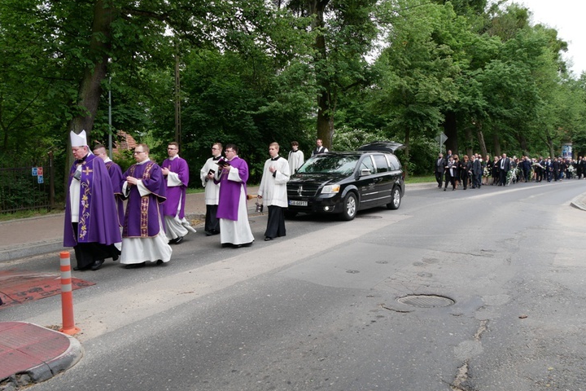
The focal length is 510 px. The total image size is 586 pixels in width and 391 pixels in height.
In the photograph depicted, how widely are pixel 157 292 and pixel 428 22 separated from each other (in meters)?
24.2

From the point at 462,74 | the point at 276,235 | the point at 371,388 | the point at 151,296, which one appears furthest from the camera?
the point at 462,74

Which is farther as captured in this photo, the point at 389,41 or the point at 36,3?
the point at 389,41

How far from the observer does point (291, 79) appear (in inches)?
812

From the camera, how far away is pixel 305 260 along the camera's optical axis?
8.05 metres

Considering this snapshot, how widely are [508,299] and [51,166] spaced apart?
42.8 ft

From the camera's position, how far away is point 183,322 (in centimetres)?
513

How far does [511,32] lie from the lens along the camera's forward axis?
1682 inches

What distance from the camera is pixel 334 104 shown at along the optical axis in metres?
23.3

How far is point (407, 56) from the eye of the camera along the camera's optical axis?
27.6 meters

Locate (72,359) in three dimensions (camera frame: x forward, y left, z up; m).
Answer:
(4.09, 1.79, -1.33)

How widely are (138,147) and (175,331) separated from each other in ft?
13.0

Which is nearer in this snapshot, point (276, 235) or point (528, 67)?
point (276, 235)

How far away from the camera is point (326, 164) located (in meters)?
13.9

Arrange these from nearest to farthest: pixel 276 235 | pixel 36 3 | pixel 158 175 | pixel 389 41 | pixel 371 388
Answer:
pixel 371 388, pixel 158 175, pixel 276 235, pixel 36 3, pixel 389 41

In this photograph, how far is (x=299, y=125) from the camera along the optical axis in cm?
2661

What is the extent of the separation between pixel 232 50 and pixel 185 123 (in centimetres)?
973

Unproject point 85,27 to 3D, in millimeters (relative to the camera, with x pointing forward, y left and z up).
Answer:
(13207, 5420, 4397)

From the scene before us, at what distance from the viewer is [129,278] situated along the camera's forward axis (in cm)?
705

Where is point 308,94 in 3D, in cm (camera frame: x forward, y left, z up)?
(2039, -64, 404)

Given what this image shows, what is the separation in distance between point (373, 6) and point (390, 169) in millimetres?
10373

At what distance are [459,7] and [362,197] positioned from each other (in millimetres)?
32859

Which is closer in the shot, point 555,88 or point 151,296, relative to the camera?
point 151,296
